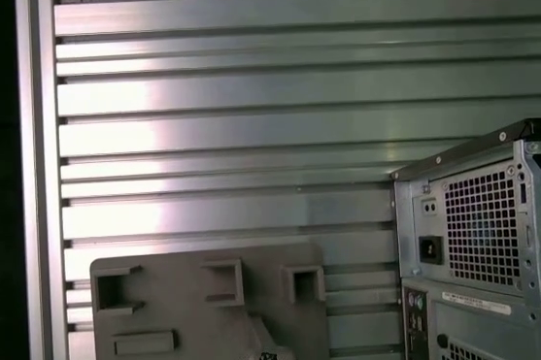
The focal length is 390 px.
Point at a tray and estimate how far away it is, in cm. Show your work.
Location: (183, 322)
Endpoints: (95, 345), (329, 329)
Span in pixels = √((329 − 95)² + (345 − 329)²) = 235 px
Actual span ≈ 21.9 cm
Depth = focal length × actual span ÷ span in pixels = 390 × 21.9 ÷ 235 = 36.3 cm
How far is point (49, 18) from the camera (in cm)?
37.1
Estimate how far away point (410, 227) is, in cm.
35.9
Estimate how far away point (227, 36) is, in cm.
37.5
